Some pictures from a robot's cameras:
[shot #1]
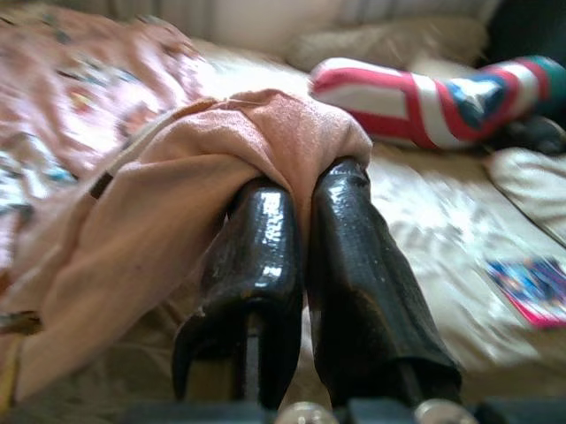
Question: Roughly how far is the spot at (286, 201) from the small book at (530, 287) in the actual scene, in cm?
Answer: 85.3

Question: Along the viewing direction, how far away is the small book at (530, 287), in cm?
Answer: 72.5

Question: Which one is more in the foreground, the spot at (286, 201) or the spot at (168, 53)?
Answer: spot at (286, 201)

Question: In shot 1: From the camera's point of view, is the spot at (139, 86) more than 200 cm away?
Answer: No.

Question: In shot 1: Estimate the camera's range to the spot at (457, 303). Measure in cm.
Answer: 66.3

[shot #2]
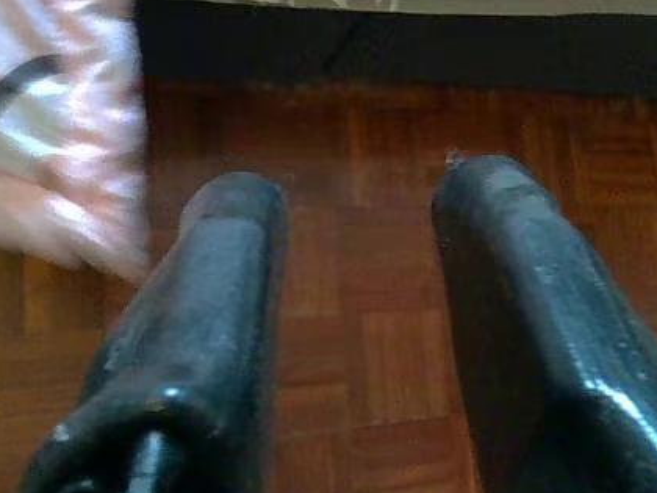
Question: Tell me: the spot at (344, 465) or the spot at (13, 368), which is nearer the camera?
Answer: spot at (13, 368)

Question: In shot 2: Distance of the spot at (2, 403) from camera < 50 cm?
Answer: No.

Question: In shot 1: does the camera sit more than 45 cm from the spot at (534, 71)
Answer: Yes.

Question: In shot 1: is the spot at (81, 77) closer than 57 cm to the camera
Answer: No.

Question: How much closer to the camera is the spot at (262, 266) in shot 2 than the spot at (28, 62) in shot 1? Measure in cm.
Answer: 77.3

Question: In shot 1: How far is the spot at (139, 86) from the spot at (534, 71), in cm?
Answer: 108.4

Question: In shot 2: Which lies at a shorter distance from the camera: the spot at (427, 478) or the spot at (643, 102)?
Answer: spot at (427, 478)

